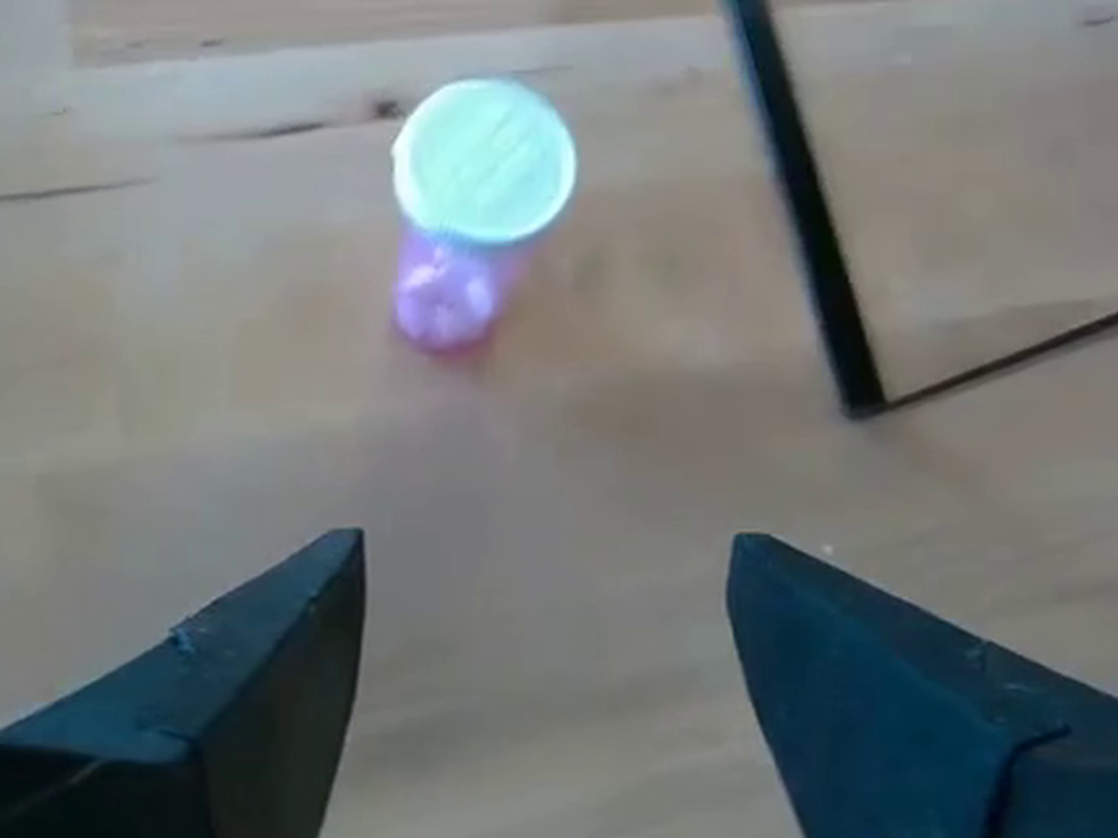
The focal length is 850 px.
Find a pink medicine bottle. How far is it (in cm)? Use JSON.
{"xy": [485, 145], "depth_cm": 12.5}
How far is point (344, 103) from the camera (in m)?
0.189
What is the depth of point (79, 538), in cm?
16.1
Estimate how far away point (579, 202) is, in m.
0.192
